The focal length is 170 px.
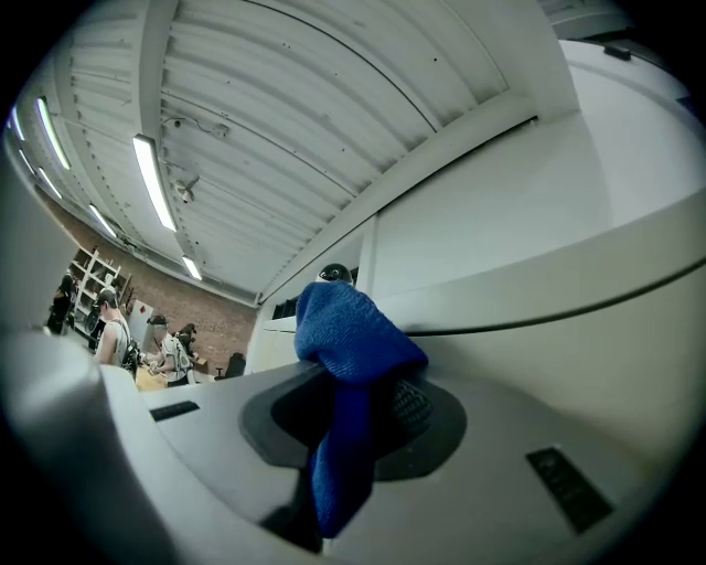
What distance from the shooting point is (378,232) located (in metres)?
1.056

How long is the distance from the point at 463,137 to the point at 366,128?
0.542 meters

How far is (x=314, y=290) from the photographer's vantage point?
4.18 inches

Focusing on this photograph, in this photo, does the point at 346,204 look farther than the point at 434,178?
Yes

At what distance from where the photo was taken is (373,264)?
96.2cm

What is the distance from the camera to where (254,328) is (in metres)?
4.487

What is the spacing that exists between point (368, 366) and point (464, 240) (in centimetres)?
65.7

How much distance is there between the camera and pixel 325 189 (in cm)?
122.8

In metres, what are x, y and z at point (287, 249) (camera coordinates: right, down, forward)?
(-0.913, -0.371, 2.145)

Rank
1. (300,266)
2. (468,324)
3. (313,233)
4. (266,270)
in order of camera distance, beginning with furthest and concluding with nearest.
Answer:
(266,270)
(300,266)
(313,233)
(468,324)

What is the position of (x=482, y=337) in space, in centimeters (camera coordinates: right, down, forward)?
(6.4, 3.0, 6.9)

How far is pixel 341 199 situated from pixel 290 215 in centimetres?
58.5

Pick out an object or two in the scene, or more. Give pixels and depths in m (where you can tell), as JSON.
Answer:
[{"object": "door", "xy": [619, 332]}, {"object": "cloth", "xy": [350, 337], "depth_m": 0.080}]

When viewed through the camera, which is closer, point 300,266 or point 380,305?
point 380,305

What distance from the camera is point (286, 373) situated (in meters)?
0.072

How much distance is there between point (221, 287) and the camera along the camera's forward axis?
12.994ft

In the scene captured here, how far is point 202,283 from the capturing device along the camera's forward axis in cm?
363.8

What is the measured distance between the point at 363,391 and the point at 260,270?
3.382m
